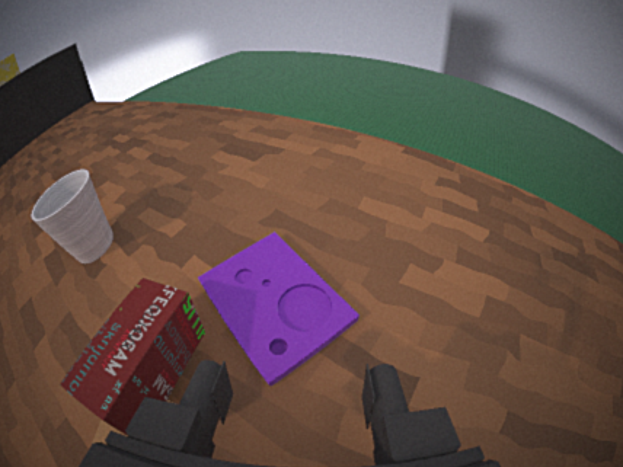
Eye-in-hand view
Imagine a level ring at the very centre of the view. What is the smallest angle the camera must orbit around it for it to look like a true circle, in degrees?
around 43 degrees

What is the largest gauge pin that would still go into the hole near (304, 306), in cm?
around 4 cm

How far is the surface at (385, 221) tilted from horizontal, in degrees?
around 0 degrees

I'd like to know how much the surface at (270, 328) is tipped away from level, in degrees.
around 0 degrees

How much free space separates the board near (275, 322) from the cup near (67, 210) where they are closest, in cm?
around 14 cm

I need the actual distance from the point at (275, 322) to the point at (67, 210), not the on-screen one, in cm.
around 23 cm

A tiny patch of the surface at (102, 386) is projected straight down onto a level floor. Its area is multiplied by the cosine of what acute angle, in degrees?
around 12 degrees

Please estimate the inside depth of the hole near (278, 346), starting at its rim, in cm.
around 1 cm

